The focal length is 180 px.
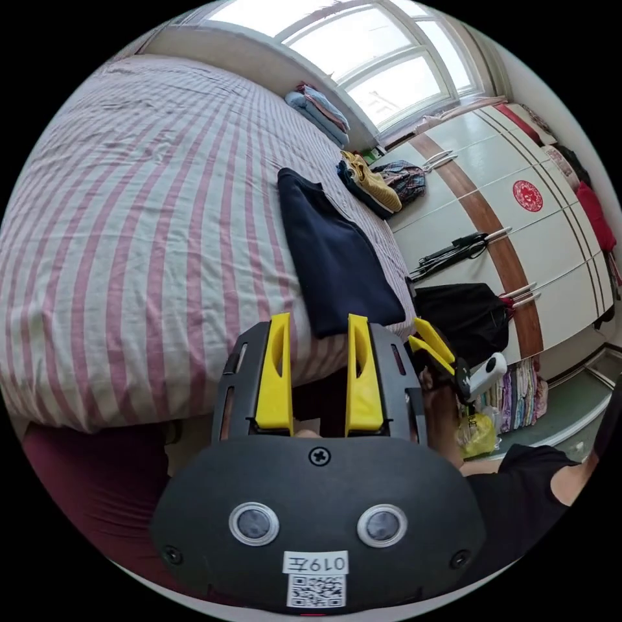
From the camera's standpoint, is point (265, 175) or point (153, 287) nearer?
point (153, 287)

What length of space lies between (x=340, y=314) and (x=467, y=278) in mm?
1650

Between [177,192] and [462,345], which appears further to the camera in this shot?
[462,345]

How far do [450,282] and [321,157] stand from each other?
4.714 feet

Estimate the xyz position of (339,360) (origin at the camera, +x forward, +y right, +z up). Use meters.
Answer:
(0.345, 0.051, -0.089)

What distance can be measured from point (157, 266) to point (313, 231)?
244 millimetres

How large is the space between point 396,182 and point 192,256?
2.007 m

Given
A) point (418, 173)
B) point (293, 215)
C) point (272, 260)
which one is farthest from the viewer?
point (418, 173)

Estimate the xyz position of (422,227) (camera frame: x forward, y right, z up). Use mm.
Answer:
(1487, 1077, 856)

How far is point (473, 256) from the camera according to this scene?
1.167 m

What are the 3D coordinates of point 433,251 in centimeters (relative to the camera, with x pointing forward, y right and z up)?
(143.9, 112.7, 59.8)

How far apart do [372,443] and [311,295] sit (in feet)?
0.720

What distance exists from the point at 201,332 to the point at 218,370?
4.1cm

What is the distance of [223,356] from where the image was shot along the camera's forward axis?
16.7 cm

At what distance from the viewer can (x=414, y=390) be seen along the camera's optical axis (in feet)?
0.229

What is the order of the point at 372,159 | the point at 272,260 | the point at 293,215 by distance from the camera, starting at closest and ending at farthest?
1. the point at 272,260
2. the point at 293,215
3. the point at 372,159

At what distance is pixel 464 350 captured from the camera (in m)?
1.135

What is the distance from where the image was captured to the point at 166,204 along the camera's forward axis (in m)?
0.154

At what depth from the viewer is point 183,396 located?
0.472ft

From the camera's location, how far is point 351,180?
2.385 ft

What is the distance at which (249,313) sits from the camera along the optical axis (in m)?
0.196

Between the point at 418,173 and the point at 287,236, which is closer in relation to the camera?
the point at 287,236

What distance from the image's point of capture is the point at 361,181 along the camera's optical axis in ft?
2.349
